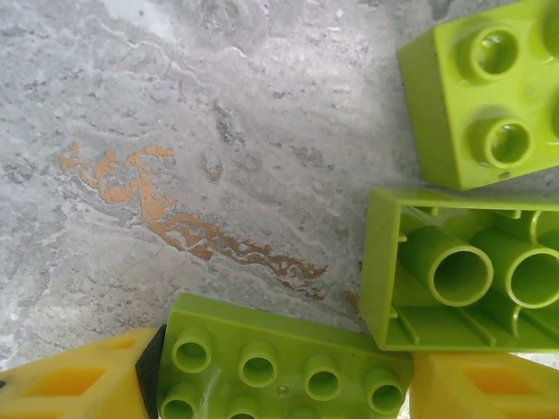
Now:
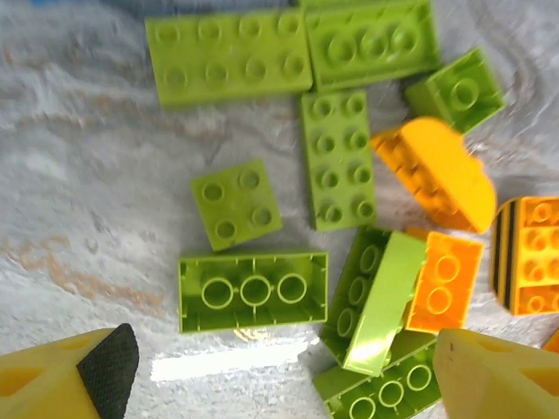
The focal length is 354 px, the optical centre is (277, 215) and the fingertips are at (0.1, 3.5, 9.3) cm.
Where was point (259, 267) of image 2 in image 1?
[539, 232]
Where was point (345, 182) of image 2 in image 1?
out of view
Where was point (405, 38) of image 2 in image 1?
out of view
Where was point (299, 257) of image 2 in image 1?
out of view
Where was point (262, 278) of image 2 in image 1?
[554, 255]
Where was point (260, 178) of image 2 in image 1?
out of view
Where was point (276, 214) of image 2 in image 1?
out of view
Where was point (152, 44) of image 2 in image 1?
out of view
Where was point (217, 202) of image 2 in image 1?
[496, 82]
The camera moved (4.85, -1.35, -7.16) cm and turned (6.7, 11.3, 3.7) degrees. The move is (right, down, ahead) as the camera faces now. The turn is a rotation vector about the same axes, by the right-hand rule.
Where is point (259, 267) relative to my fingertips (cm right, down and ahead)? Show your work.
In image 1: (539, 232)
Lens distortion: small
With the camera's turn undone = (539, 232) rotated by (-6.7, -11.3, -3.7) degrees = (447, 257)
Disparity in x = 447 − 259 = 188 px
Pixels from centre = 447 − 277 = 170 px
Depth = (focal length × move right − pixels from centre × move ahead) / disparity = (354 × 4.85 − 170 × (-7.16)) / 188 = (1716.9 − (-1217.2)) / 188 = 2934.1 / 188 = 15.6 cm
Right of the camera = (x − centre x) × depth / focal length = (259 − 277) × 15.6 / 354 = -0.8 cm
Down from the camera = (y − centre y) × depth / focal length = (267 − 215) × 15.6 / 354 = 2.3 cm
From the fingertips = (right, down, depth) − fingertips = (-0.8, 2.3, 15.6) − (0.1, 3.5, 9.3) = (-0.9, -1.2, 6.3) cm
Between the fingers? no
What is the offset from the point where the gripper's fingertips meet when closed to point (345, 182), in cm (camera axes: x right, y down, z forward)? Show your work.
In image 1: out of view, so can't triangulate
Estimated depth ≈ 16.6 cm
Right of the camera = (x − centre x) × depth / focal length = (345 − 277) × 16.6 / 354 = 3.2 cm
Down from the camera = (y − centre y) × depth / focal length = (182 − 215) × 16.6 / 354 = -1.5 cm
From the fingertips = (right, down, depth) − fingertips = (3.2, -1.5, 16.6) − (0.1, 3.5, 9.3) = (3.1, -5.0, 7.3) cm
Between the fingers? no
